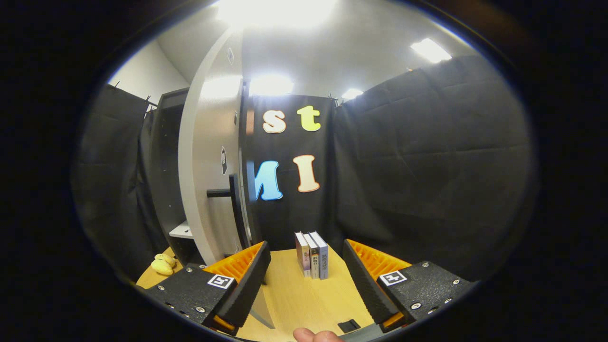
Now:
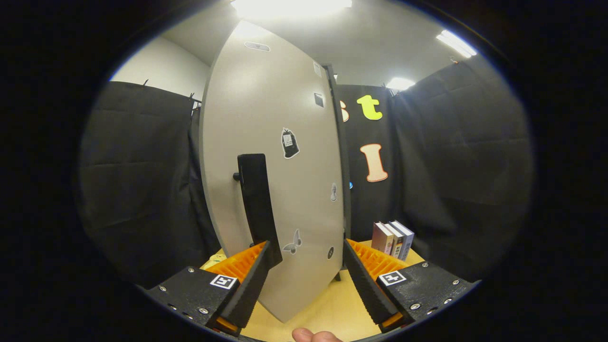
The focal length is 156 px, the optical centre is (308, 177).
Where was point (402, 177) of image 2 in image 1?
[335, 188]
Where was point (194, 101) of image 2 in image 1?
[149, 104]
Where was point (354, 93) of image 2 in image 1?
[296, 103]
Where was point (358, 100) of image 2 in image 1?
[298, 111]
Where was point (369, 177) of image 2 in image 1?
[301, 188]
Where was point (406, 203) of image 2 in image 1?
[339, 213]
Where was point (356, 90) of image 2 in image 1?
[298, 100]
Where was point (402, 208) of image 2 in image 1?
[336, 219]
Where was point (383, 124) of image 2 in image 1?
[320, 135]
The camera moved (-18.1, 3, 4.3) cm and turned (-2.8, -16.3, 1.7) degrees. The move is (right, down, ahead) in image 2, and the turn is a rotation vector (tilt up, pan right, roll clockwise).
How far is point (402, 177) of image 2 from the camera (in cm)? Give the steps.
Same point in image 1: (335, 188)
Lens distortion: too large to triangulate
Depth ≈ 101.7 cm
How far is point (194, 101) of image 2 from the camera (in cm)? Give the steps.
Same point in image 1: (149, 104)
Lens distortion: too large to triangulate
Depth ≈ 104.8 cm
